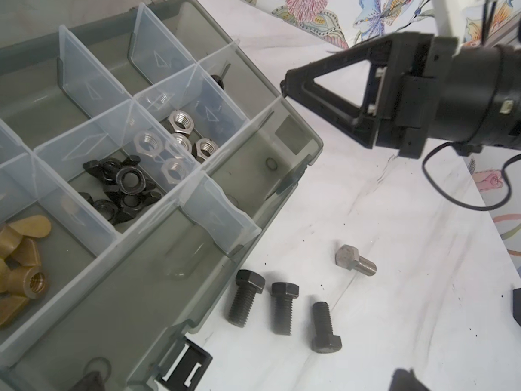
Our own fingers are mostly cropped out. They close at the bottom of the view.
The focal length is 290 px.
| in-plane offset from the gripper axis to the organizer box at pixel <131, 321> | 7.9 cm left and 5.9 cm down |
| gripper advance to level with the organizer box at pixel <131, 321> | 9.0 cm |
